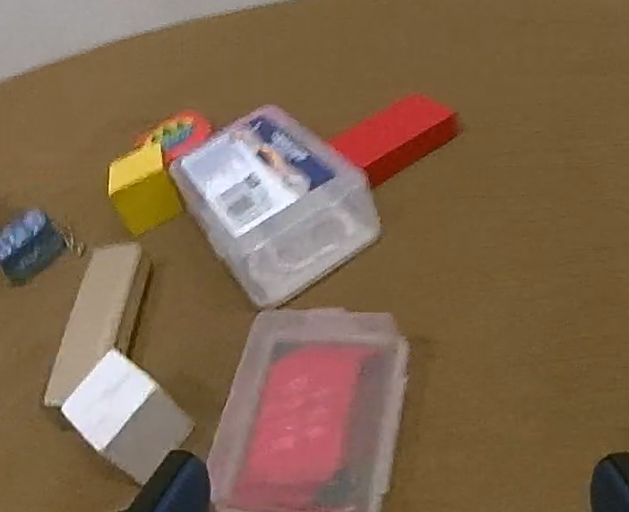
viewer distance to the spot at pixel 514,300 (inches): 7.9
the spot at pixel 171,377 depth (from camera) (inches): 8.9
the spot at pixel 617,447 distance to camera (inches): 5.9
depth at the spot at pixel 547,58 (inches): 13.0
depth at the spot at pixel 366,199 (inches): 9.1
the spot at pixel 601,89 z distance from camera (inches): 11.5
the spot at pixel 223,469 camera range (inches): 7.1
